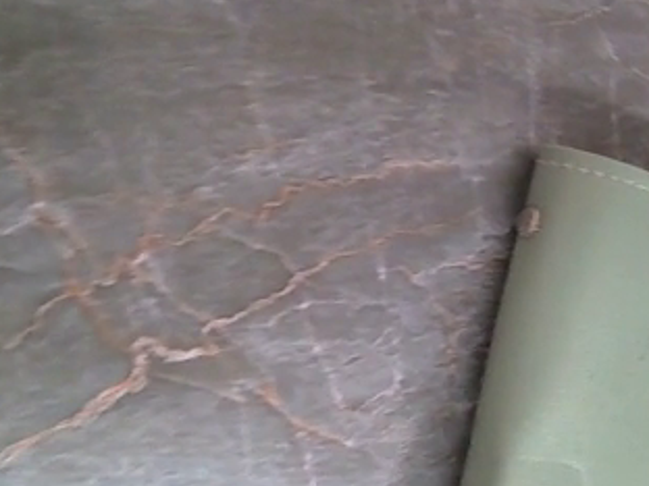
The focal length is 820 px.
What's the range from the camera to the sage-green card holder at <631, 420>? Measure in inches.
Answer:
The sage-green card holder at <631, 420> sits about 6.3 in away.
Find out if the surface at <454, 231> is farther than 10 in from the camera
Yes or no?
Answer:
no
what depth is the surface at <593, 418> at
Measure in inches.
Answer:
Estimated at 6.2 in.
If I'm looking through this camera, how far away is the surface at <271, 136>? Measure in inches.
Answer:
Roughly 5.8 in.
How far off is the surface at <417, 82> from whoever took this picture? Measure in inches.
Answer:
Maybe 6.1 in.
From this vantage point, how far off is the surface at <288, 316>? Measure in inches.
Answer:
About 6.0 in from the camera.
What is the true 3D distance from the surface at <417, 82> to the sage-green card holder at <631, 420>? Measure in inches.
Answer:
3.2 in
